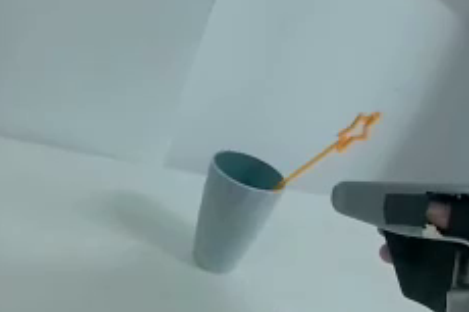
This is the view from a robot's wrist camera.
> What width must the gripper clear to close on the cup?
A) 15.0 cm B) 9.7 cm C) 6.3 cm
C) 6.3 cm
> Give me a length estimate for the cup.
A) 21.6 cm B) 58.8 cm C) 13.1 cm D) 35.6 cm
C) 13.1 cm
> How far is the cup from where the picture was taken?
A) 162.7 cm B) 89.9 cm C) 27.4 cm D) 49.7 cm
C) 27.4 cm
